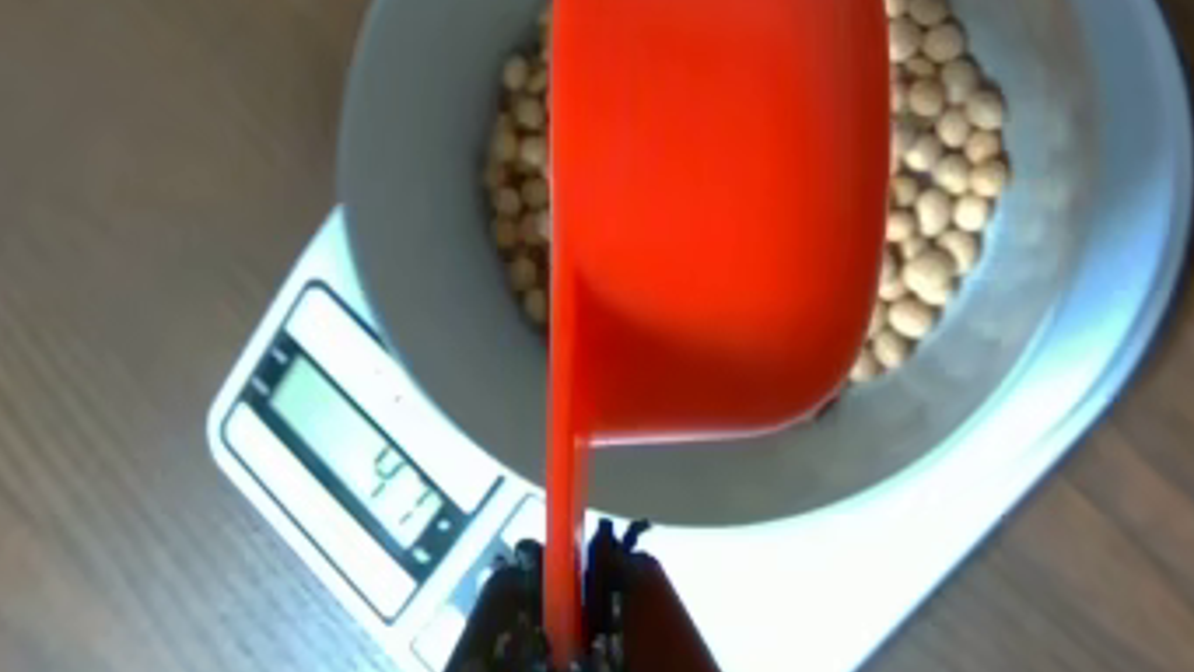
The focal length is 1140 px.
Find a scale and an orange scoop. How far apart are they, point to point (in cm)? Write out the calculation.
Scale: at (379, 491), depth: about 27.1 cm
Orange scoop: at (719, 22), depth: about 9.4 cm
Offset in the image plane: about 9.4 cm
Depth offset = 27.1 - 9.4 = 17.7 cm
Straight-line distance = sqrt(offset in the image plane^2 + depth offset^2) = sqrt(9.4^2 + 17.7^2) = 20.0 cm
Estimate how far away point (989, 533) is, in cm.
23.5
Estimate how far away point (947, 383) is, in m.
0.176
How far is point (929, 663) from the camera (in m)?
0.239
